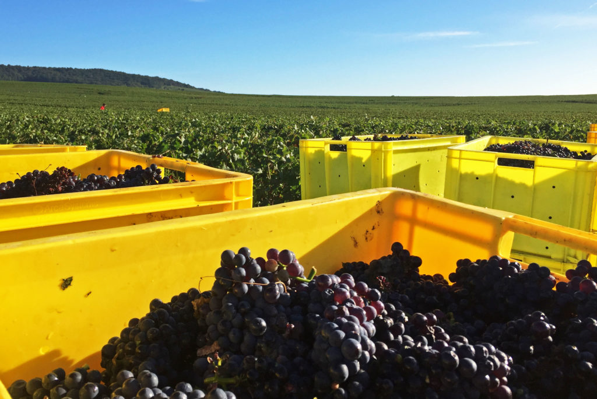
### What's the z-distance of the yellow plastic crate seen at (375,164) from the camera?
Around 1.95 m

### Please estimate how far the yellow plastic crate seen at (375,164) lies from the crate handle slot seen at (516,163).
Around 0.45 m

